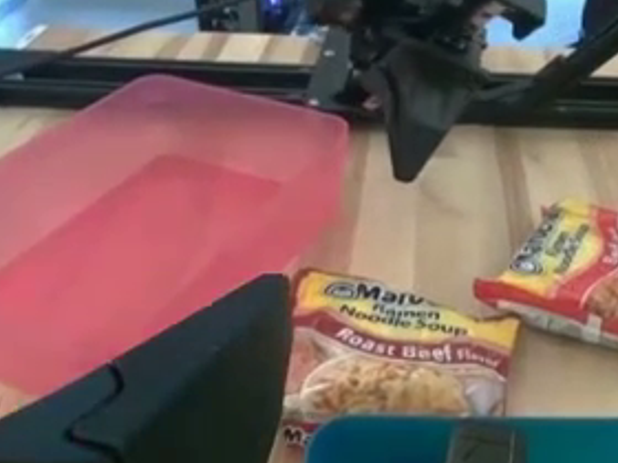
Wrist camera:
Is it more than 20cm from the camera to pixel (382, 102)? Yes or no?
yes
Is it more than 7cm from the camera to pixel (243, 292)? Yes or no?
yes
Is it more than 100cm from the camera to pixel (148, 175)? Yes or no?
no
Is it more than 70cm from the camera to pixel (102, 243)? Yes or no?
no
